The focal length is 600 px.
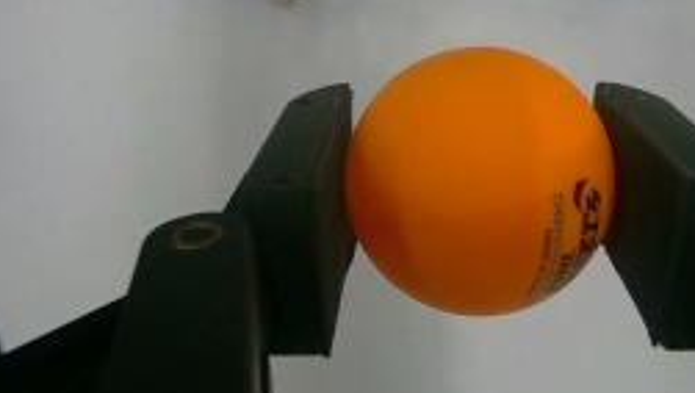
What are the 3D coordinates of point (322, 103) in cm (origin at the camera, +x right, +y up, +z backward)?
(-0.4, 1.6, -10.3)

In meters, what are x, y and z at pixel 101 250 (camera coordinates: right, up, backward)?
(-0.106, -0.023, -0.281)

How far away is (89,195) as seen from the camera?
0.929 ft

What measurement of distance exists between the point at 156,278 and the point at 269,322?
19mm

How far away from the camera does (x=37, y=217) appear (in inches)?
11.29

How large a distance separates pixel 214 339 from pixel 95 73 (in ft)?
0.838

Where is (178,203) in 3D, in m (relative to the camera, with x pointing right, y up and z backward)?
(-0.072, -0.002, -0.276)

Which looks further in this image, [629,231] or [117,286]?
[117,286]

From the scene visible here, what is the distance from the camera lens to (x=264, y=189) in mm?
78

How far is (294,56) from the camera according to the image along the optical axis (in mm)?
269

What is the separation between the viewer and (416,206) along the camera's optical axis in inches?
3.39

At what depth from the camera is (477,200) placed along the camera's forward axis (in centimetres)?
8.3

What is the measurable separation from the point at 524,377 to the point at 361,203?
185mm

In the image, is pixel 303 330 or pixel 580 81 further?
pixel 580 81

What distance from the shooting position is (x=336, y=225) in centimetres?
9.0

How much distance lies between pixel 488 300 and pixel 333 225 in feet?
0.085

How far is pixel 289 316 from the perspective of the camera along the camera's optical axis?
8.4 centimetres

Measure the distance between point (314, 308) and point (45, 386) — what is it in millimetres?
31

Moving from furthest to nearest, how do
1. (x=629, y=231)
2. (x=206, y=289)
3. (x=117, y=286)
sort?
(x=117, y=286) > (x=629, y=231) > (x=206, y=289)

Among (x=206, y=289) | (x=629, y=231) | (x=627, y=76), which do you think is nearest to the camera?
(x=206, y=289)

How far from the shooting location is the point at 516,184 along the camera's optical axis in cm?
8.2

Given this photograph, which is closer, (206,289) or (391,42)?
(206,289)

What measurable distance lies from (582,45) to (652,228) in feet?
0.624
